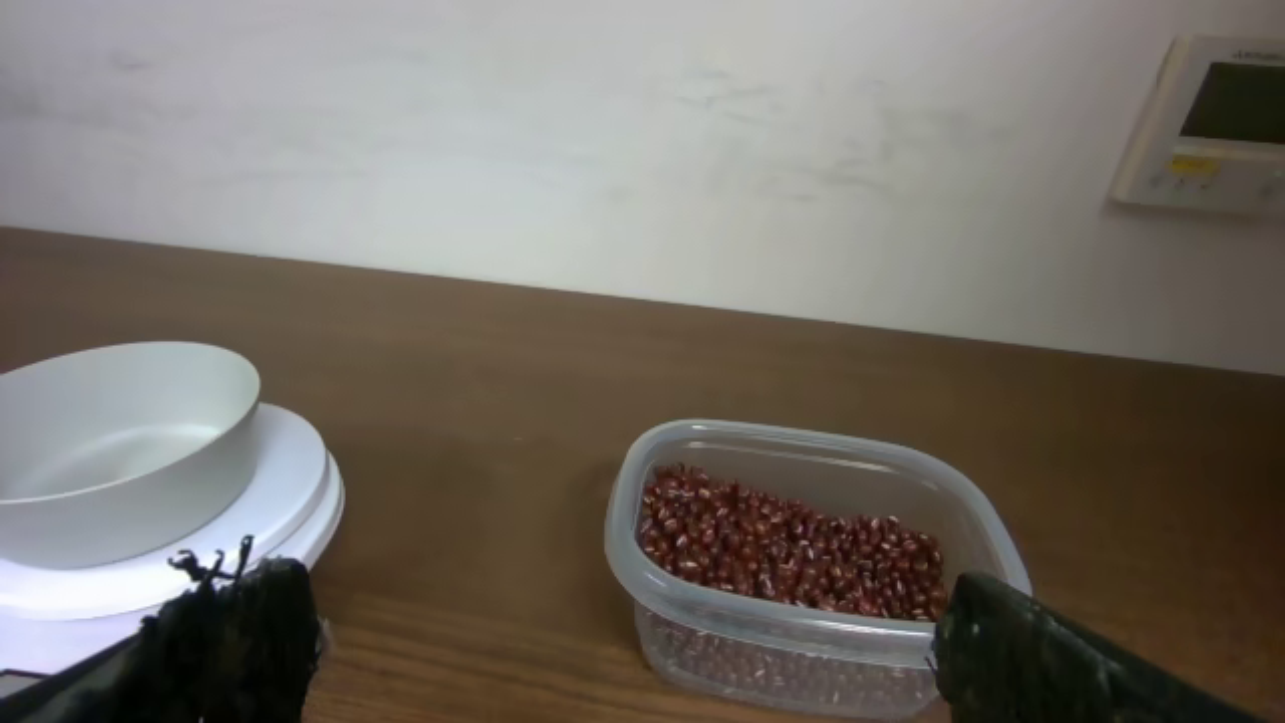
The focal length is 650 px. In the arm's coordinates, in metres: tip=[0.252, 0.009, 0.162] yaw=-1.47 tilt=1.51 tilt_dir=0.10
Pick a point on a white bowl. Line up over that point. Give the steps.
White bowl: pixel (127, 450)
Going straight down, the gripper lands: below the picture
Error right in the picture ≈ -0.244 m
Error up in the picture ≈ 0.190 m
Picture right, in the arm's axes = (cos(yaw), sin(yaw)) = (cos(-1.47), sin(-1.47)) = (0.101, -0.995)
Picture up, in the arm's axes = (-sin(yaw), cos(yaw)) = (0.995, 0.101)
Move = error right * picture right + error up * picture up = -0.244 * (0.101, -0.995) + 0.190 * (0.995, 0.101) = (0.164, 0.262) m
Target = tip + move = (0.252, 0.009) + (0.164, 0.262) = (0.416, 0.271) m
Distance to move = sqrt(0.164^2 + 0.262^2) = 0.309 m
Lined up before moving (within 0.02 m)? 0.309 >= 0.02, so no
